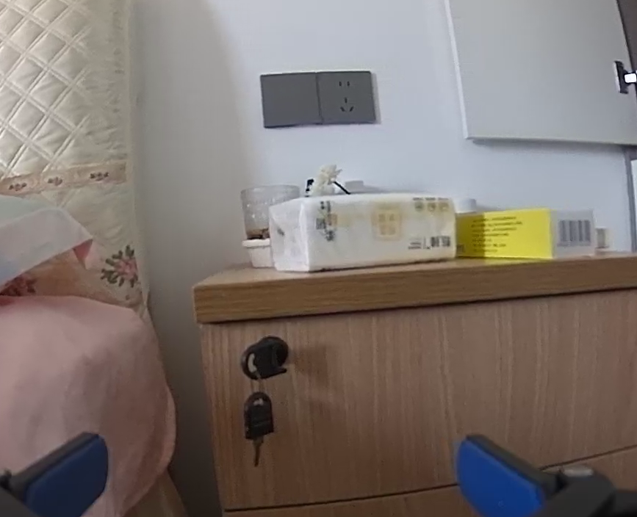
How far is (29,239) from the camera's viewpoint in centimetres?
43.6

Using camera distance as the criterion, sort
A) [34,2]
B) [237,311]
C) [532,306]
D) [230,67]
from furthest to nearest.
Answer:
[230,67]
[34,2]
[532,306]
[237,311]

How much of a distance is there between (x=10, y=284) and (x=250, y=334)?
0.346m

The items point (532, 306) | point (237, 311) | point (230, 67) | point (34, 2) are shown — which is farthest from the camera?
point (230, 67)

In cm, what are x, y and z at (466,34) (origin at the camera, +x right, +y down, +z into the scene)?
(23.4, -35.8, 78.8)

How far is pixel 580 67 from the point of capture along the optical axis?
0.803m

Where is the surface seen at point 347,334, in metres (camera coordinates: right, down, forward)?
(0.019, 0.051, 0.364)

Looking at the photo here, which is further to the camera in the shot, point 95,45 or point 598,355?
point 95,45

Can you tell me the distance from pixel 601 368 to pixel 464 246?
0.552ft

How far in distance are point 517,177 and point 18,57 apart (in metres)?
0.758

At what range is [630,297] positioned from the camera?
1.273ft

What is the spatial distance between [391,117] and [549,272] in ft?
1.605

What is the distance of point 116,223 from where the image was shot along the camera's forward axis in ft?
2.141

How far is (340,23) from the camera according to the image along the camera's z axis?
790 millimetres

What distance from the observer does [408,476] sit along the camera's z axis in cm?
37.1

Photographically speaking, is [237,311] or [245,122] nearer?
[237,311]

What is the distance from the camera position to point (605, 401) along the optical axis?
38.9 centimetres

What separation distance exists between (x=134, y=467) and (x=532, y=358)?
0.338m

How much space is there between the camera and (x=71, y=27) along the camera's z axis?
0.634m

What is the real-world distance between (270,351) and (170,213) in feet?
1.589

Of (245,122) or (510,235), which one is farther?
(245,122)

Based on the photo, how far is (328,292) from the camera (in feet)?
1.156

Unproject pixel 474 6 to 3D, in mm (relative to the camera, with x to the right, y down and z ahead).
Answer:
(253, -409, 787)
